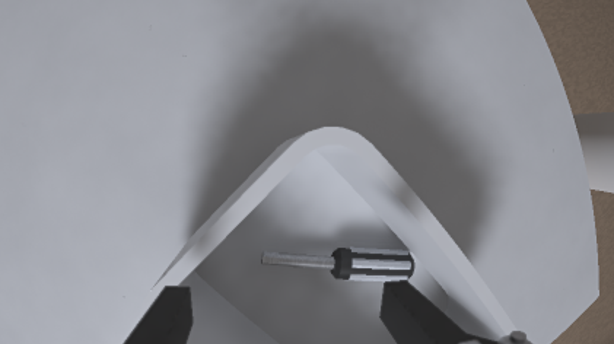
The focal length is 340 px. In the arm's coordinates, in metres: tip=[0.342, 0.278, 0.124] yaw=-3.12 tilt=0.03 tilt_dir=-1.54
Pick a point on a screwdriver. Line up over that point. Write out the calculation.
Screwdriver: at (352, 263)
Spot straight below the gripper: (274, 232)
Gap right in the image: about 0.047 m
Gap up in the image: about -0.015 m
Image right, in the arm's axes = (cos(yaw), sin(yaw)) = (cos(-3.12), sin(-3.12)) = (-1.000, -0.022)
Image up, in the arm's axes = (-sin(yaw), cos(yaw)) = (0.022, -1.000)
Move = gap right * image right + gap up * image up = 0.047 * (-1.000, -0.022) + (-0.015) * (0.022, -1.000) = (-0.047, 0.014) m
Target = tip + move = (0.342, 0.278) + (-0.047, 0.014) = (0.295, 0.292) m
Length of the move = sqrt((-0.047)^2 + 0.014^2) = 0.049 m
Lined up already (within 0.02 m)? 0.049 >= 0.02, so no
